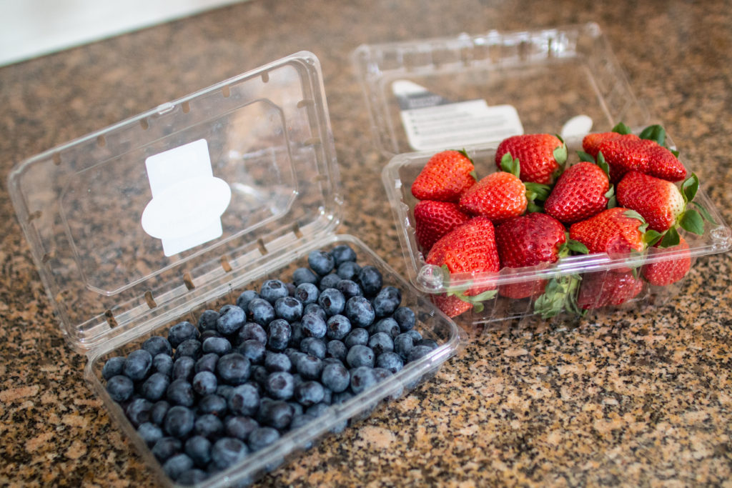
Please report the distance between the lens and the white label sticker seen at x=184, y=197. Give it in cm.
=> 51.7
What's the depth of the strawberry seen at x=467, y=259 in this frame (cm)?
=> 48.6
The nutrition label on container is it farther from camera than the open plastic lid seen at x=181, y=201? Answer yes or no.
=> Yes.
